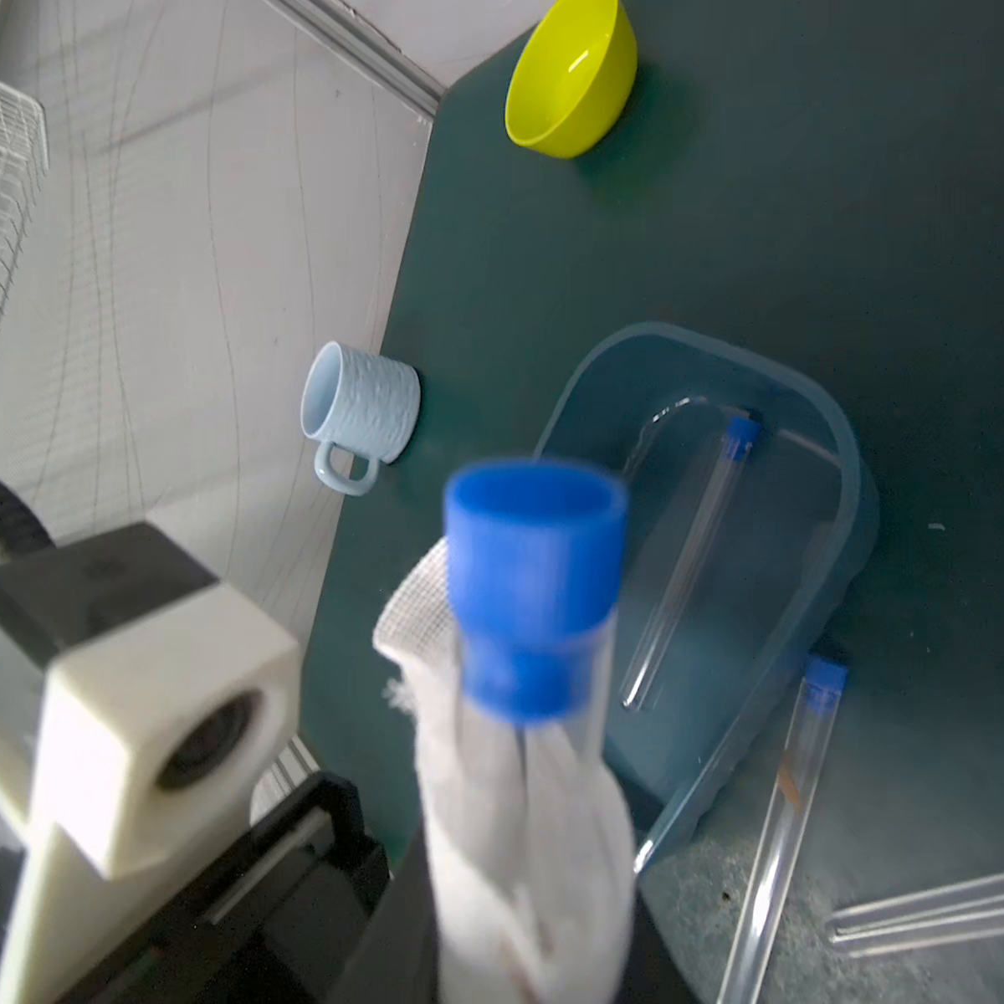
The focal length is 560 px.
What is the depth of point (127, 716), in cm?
7.9
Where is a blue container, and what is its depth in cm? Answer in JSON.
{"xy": [661, 385], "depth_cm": 32.7}
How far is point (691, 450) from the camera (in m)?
0.32
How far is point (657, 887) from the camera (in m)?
0.28
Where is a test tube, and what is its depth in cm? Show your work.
Pixel: (739, 437)
Opposite edges: (627, 709), (748, 415)
Apparent span = sqrt((748 - 627)**2 + (709 - 415)**2) = 318 px
Actual span ~ 16.3 cm
Distance from the camera = focal length * actual span / apparent span = 560 * 16.3 / 318 = 28.7 cm
